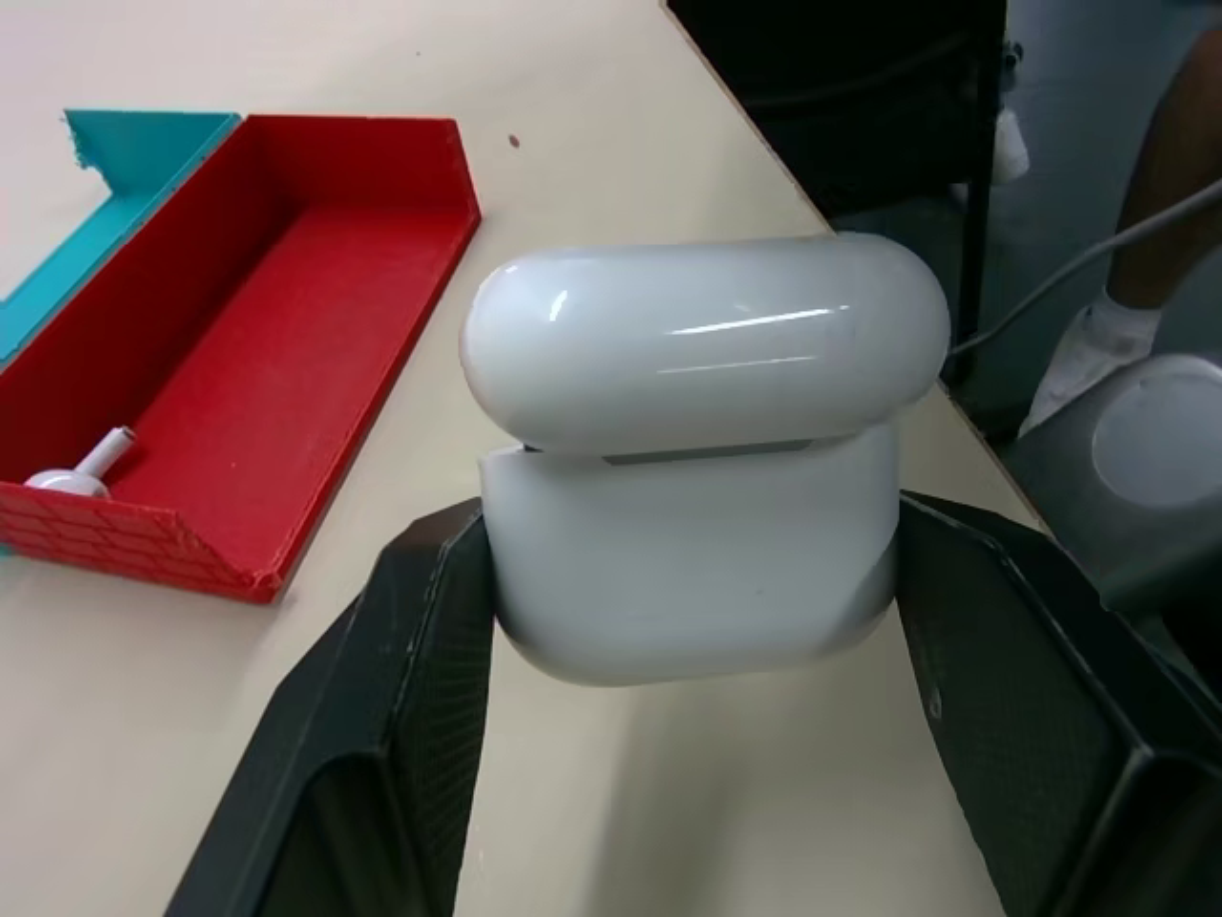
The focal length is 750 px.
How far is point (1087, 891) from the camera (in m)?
0.06
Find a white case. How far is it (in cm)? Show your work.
Location: (699, 459)
Endpoints: (699, 245), (725, 672)
Apparent size = √((725 − 699)² + (672 − 245)²) = 428 px
Physical size ≈ 4.8 cm
Depth = focal length × physical size ÷ apparent size = 750 × 4.8 ÷ 428 = 8.4 cm
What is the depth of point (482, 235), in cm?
24.3
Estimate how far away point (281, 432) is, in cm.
19.8
